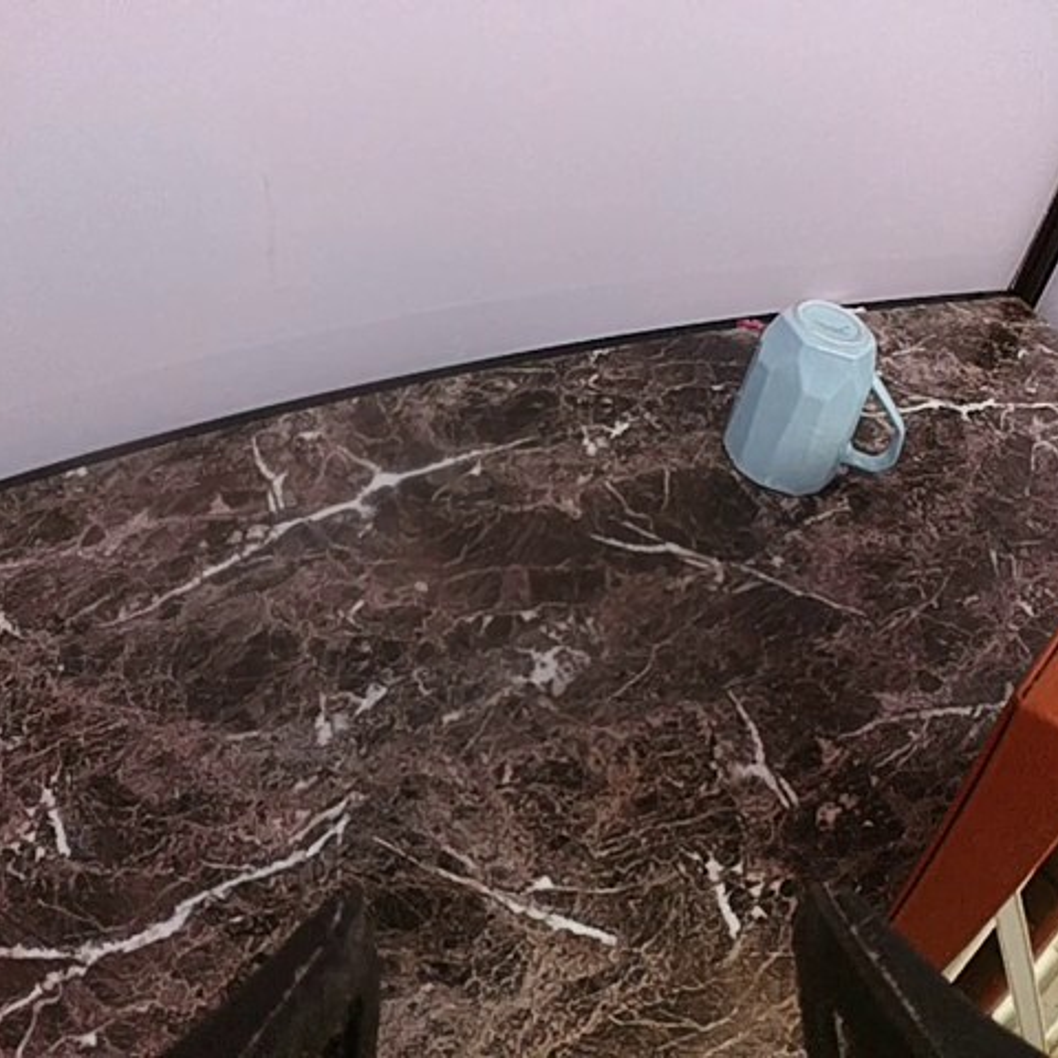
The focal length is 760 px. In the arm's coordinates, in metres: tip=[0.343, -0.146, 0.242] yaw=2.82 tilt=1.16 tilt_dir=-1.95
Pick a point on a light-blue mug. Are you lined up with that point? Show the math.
Light-blue mug: pixel (807, 384)
Going straight down, the gripper lands at: (516, 1042)
Error right in the image ≈ 0.153 m
Error up in the image ≈ 0.329 m
Image right, in the arm's axes = (cos(yaw), sin(yaw)) = (cos(2.82), sin(2.82)) = (-0.949, 0.316)
Image up, in the arm's axes = (-sin(yaw), cos(yaw)) = (-0.316, -0.949)
Move = error right * image right + error up * image up = 0.153 * (-0.949, 0.316) + 0.329 * (-0.316, -0.949) = (-0.249, -0.264) m
Goal = tip + move = (0.343, -0.146) + (-0.249, -0.264) = (0.094, -0.410) m
Distance to move = sqrt((-0.249)^2 + (-0.264)^2) = 0.363 m
Lined up (within 0.02 m)? 0.363 >= 0.02, so no
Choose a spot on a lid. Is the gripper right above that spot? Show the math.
Lid: pixel (823, 325)
Going straight down, the gripper lands at: (516, 1042)
Error right in the image ≈ 0.162 m
Error up in the image ≈ 0.358 m
Image right, in the arm's axes = (cos(yaw), sin(yaw)) = (cos(2.82), sin(2.82)) = (-0.949, 0.316)
Image up, in the arm's axes = (-sin(yaw), cos(yaw)) = (-0.316, -0.949)
Move = error right * image right + error up * image up = 0.162 * (-0.949, 0.316) + 0.358 * (-0.316, -0.949) = (-0.267, -0.289) m
Goal = tip + move = (0.343, -0.146) + (-0.267, -0.289) = (0.076, -0.435) m
Distance to move = sqrt((-0.267)^2 + (-0.289)^2) = 0.393 m
Lined up (within 0.02 m)? 0.393 >= 0.02, so no
